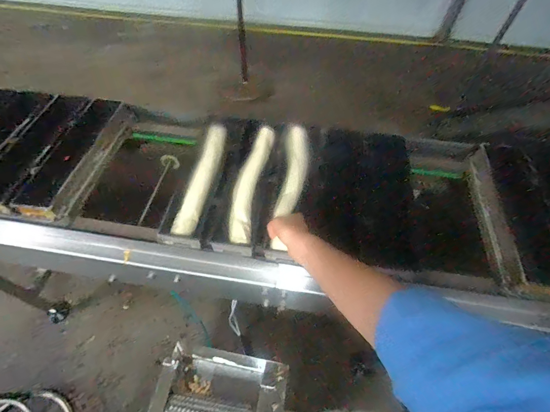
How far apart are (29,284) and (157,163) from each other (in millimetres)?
864

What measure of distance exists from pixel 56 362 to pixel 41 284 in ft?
1.13

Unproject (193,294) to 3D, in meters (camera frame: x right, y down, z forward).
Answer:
(-0.352, 0.382, 1.304)

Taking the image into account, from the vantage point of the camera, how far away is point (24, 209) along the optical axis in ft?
2.13

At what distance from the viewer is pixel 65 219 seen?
670 mm

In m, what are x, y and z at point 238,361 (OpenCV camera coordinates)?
(-0.082, 0.351, 0.685)

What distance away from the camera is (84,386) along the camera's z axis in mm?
1219

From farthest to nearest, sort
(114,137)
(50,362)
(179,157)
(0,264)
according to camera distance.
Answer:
(50,362)
(0,264)
(179,157)
(114,137)

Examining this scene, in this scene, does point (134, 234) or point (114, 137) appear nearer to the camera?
point (134, 234)

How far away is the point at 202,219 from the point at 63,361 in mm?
1174

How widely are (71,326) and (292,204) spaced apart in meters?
1.27

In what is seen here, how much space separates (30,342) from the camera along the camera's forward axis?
4.235 ft

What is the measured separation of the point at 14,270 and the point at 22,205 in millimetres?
795

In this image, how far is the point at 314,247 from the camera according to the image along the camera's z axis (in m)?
0.51

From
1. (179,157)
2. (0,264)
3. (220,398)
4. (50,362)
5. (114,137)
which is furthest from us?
(50,362)

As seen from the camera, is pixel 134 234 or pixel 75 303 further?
pixel 75 303

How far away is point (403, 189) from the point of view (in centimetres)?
59.4

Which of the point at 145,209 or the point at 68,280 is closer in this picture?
the point at 145,209

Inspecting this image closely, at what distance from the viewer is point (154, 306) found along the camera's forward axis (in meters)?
1.34

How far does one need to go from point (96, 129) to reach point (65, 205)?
23.0cm

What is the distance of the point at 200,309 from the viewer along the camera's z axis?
129.5cm

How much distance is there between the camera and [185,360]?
674mm

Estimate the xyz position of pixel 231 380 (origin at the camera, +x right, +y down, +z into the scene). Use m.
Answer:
(-0.097, 0.387, 0.671)
